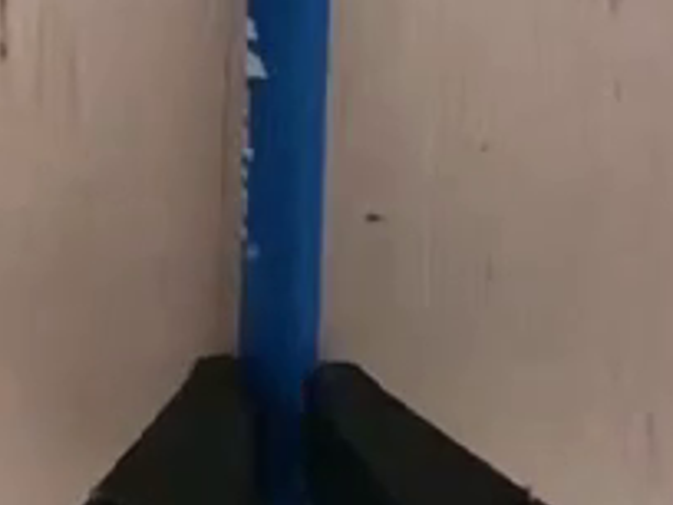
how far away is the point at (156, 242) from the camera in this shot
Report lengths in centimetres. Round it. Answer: 10
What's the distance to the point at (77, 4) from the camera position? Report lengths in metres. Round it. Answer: 0.10
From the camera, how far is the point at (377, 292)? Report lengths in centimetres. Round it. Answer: 10
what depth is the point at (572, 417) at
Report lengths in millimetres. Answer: 110
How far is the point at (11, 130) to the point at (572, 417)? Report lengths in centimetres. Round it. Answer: 6
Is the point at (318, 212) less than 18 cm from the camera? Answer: Yes.
